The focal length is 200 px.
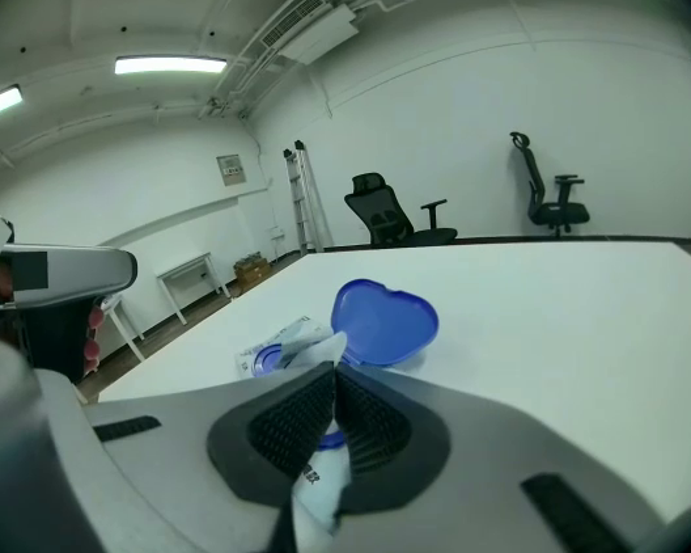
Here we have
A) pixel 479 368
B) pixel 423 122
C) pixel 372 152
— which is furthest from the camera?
pixel 372 152

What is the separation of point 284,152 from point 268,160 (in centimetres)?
61.2

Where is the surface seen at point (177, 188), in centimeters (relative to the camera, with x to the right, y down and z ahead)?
(-258.6, -135.5, 229.9)

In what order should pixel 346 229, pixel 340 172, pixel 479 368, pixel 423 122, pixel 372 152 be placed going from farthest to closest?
pixel 346 229 > pixel 340 172 > pixel 372 152 > pixel 423 122 > pixel 479 368

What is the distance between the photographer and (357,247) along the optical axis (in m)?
3.113

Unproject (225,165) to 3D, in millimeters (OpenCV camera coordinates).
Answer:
(-2092, -1944, 2845)

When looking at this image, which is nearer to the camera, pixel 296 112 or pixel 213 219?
pixel 296 112

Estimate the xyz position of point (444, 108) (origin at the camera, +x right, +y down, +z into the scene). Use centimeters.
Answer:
(108.3, -177.5, 160.4)

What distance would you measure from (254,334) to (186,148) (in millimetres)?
3789

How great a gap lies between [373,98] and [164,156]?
3140 millimetres

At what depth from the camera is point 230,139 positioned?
281.4 cm

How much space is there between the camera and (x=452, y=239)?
1.303 meters

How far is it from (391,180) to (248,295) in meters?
2.446

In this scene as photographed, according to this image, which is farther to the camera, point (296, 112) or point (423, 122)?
point (296, 112)

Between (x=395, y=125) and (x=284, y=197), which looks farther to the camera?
(x=284, y=197)

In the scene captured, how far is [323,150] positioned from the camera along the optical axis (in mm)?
2619

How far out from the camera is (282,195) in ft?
11.367

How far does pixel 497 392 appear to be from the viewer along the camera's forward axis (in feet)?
0.383

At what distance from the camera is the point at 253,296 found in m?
0.401

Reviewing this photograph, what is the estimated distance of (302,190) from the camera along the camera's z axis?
3048 mm

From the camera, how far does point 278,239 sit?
3.902 metres

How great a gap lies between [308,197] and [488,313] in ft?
10.154

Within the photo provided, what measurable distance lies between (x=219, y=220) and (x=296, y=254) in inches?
62.76
